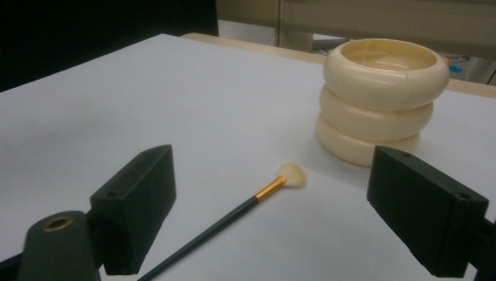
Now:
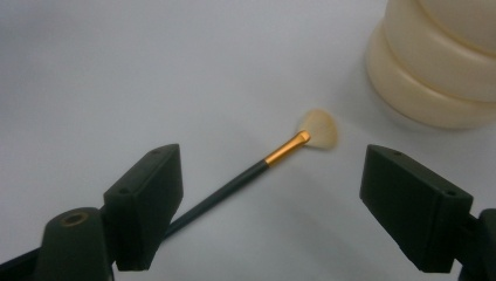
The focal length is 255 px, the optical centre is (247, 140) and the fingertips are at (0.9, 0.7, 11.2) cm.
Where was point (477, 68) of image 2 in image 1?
[377, 119]
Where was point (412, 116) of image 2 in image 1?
[356, 162]
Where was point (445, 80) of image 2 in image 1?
[364, 130]
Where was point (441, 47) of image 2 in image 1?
[354, 111]
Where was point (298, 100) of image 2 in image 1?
[274, 159]
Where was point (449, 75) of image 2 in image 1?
[365, 127]
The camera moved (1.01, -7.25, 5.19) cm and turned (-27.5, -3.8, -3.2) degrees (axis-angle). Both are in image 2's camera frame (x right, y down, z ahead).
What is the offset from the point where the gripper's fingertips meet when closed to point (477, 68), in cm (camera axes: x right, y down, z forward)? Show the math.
In image 1: (377, 119)
Lens distortion: small
With the camera's turn undone = (377, 119) rotated by (27.5, 3.8, 3.2) degrees = (430, -14)
Shift in y = -14 − 68 = -82 px
Pixels from centre = -14 − 140 = -154 px
Depth = (focal length × move down − pixels from centre × move ahead) / shift = (255 × (-7.25) − (-154) × 5.19) / (-82) = (-1848.75 − (-799.26)) / (-82) = -1049.49 / (-82) = 12.8 cm
Right of the camera ≈ 11.7 cm
Down from the camera ≈ -3.6 cm
Offset = (right, down, depth) − fingertips = (11.7, -3.6, 12.8) − (0.9, 0.7, 11.2) = (10.8, -4.3, 1.6) cm
Between the fingers? no
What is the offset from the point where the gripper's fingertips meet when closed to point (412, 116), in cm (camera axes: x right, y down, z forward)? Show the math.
In image 1: (356, 162)
Lens distortion: small
With the camera's turn undone = (356, 162) rotated by (27.5, 3.8, 3.2) degrees = (388, 40)
Shift in y = 40 − 116 = -76 px
Pixels from centre = 40 − 140 = -100 px
Depth = (focal length × move down − pixels from centre × move ahead) / shift = (255 × (-7.25) − (-100) × 5.19) / (-76) = (-1848.75 − (-519)) / (-76) = -1329.75 / (-76) = 17.5 cm
Right of the camera = (x − centre x) × depth / focal length = (412 − 247) × 17.5 / 255 = 11.3 cm
Down from the camera = (y − centre y) × depth / focal length = (116 − 140) × 17.5 / 255 = -1.6 cm
Offset = (right, down, depth) − fingertips = (11.3, -1.6, 17.5) − (0.9, 0.7, 11.2) = (10.4, -2.3, 6.3) cm
Between the fingers? no
